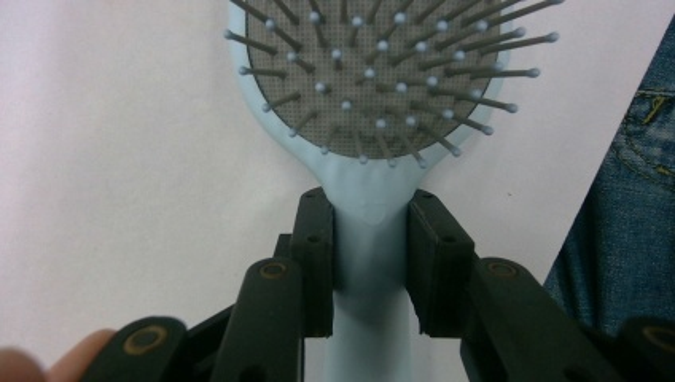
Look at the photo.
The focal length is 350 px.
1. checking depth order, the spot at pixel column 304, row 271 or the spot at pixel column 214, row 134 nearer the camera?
I'd say the spot at pixel column 304, row 271.
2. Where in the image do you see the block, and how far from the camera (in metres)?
This photo doesn't show any block.
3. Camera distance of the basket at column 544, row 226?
I don't see any basket in this image.
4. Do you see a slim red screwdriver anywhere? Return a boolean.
False
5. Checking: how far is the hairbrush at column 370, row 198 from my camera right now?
Close to 0.086 metres.
